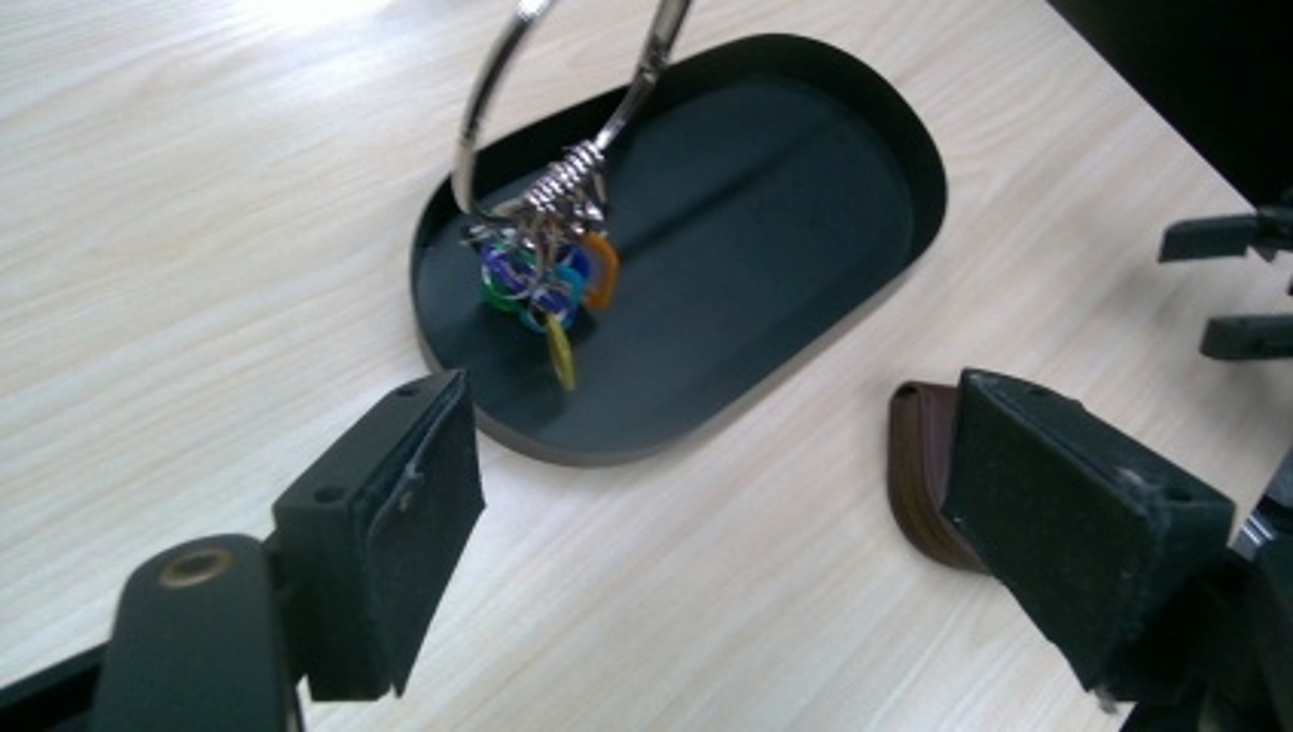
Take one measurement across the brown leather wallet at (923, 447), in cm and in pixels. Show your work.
Real size ≈ 8.3 cm
Edges: (912, 381), (942, 562)
Size in the image = sqrt((942 - 912)^2 + (562 - 381)^2) = 183 px
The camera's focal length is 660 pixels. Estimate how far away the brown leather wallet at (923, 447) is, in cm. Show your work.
Distance from the camera = focal length * real size / size in the image = 660 * 8.3 / 183 = 29.9 cm
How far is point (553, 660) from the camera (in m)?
0.249
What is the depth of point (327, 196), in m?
0.294
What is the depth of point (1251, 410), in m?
0.393
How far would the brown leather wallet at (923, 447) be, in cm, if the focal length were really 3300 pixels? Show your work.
Distance from the camera = focal length * real size / size in the image = 3300 * 8.3 / 183 = 149.7 cm
